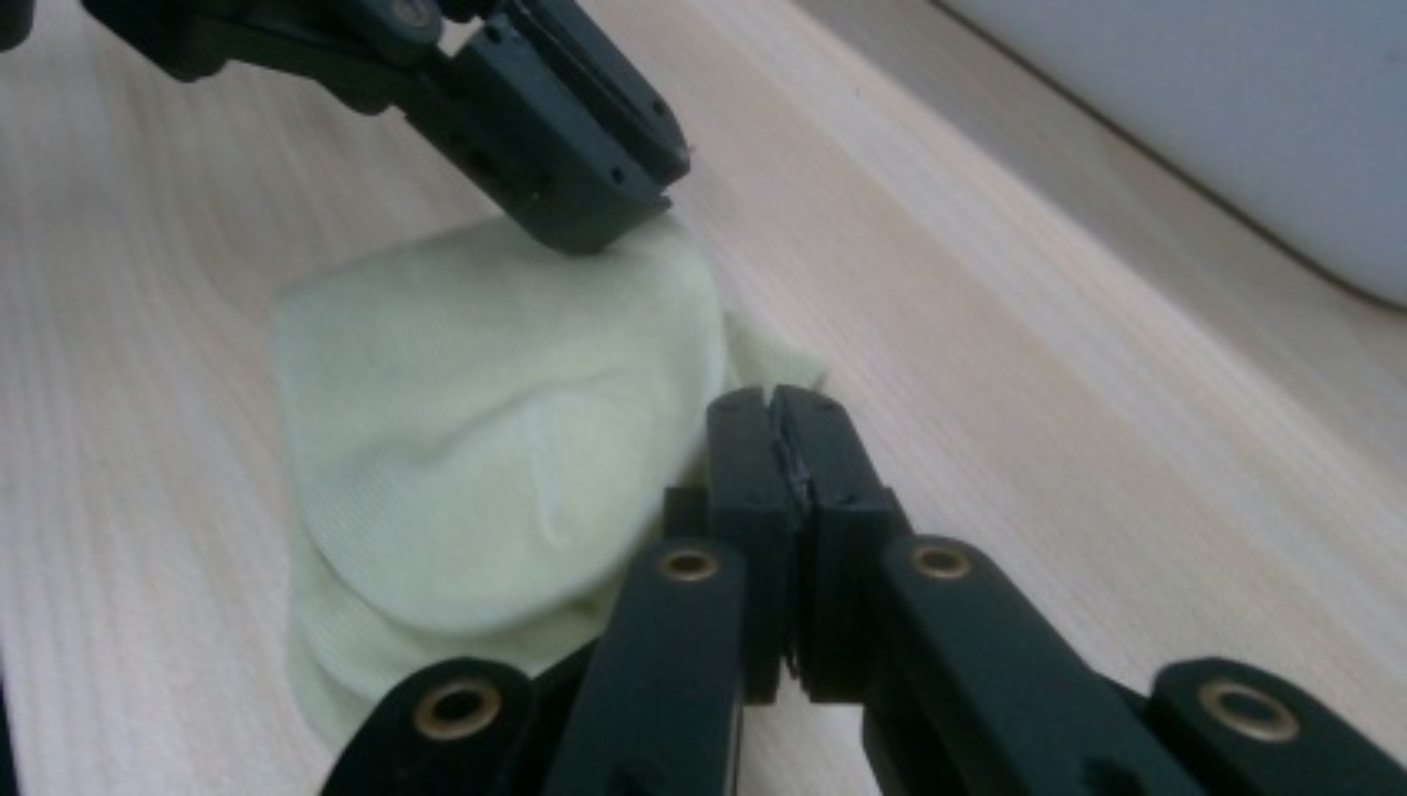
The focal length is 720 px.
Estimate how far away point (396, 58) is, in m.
0.106
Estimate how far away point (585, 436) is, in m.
0.126
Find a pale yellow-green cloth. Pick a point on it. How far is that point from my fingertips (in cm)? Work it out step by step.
Where the fingertips would meet: pixel (759, 440), depth: about 11.2 cm
Pale yellow-green cloth: pixel (506, 373), depth: about 13.8 cm
Ahead = object depth - fingertip depth = 13.8 - 11.2 = 2.6 cm
Right of the fingertips: about -4.6 cm
Down from the fingertips: about -1.1 cm
Distance = sqrt(ahead^2 + right^2 + down^2) = sqrt(2.6^2 + (-4.6)^2 + (-1.1)^2) = 5.4 cm
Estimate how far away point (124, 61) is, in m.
0.195
